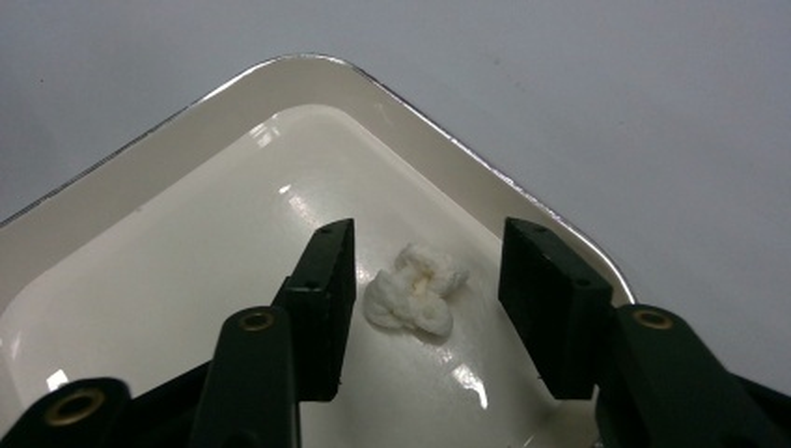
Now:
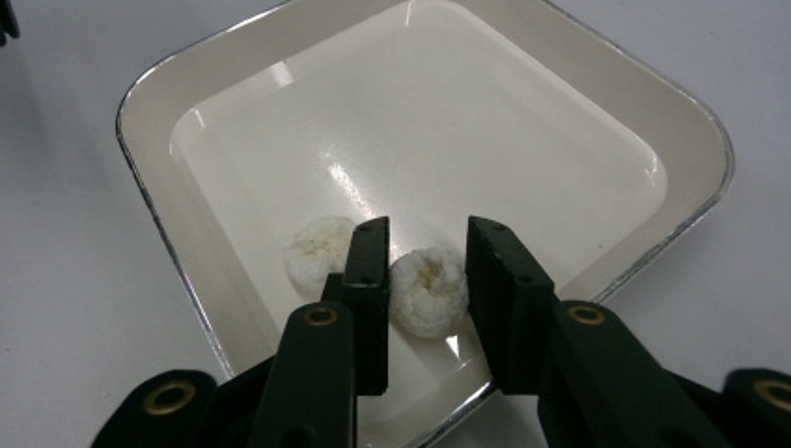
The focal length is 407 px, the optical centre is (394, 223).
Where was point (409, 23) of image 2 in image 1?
[286, 140]
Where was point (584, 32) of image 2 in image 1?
[473, 163]
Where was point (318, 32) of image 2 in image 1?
[176, 168]
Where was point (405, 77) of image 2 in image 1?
[280, 219]
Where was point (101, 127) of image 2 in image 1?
out of view
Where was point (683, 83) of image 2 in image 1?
[594, 194]
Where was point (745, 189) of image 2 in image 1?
hidden
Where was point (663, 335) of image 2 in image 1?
out of view
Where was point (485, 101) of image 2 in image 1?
[372, 246]
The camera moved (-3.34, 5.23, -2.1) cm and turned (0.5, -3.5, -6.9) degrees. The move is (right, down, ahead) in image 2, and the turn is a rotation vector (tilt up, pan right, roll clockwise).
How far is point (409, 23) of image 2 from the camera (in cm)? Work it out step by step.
In image 1: (286, 140)
Lens distortion: small
Corrected for the turn = (286, 140) rotated by (-0.5, 3.5, 6.9) degrees = (323, 134)
Shift in y = 134 − 23 = 111 px
Pixels from centre = 134 − 223 = -89 px
Depth = (focal length × move down − pixels from centre × move ahead) ÷ shift = (407 × 5.23 − (-89) × (-2.1)) ÷ 111 = (2128.61 − 186.9) ÷ 111 = 1941.71 ÷ 111 = 17.5 cm
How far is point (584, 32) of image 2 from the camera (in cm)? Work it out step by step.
In image 1: (473, 163)
Lens distortion: small
Corrected for the turn = (473, 163) rotated by (-0.5, 3.5, 6.9) degrees = (506, 177)
Shift in y = 177 − 32 = 145 px
Pixels from centre = 177 − 223 = -46 px
Depth = (focal length × move down − pixels from centre × move ahead) ÷ shift = (407 × 5.23 − (-46) × (-2.1)) ÷ 145 = (2128.61 − 96.6) ÷ 145 = 2032.01 ÷ 145 = 14.0 cm
